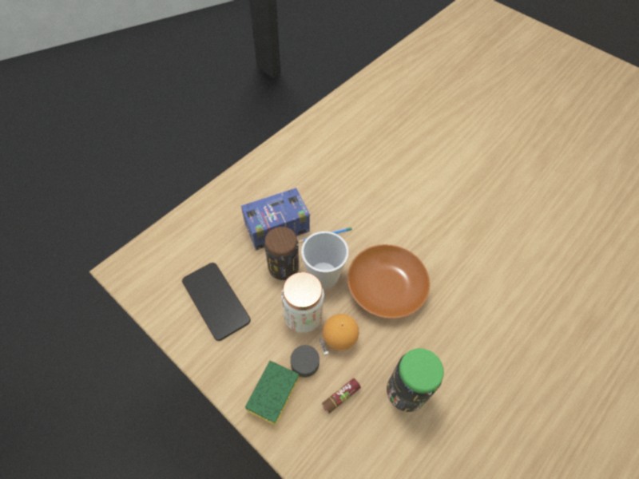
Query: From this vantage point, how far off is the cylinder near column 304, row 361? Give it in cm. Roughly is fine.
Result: 80
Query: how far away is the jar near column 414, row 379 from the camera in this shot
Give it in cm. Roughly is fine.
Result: 67
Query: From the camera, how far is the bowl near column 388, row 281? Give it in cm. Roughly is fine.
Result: 90
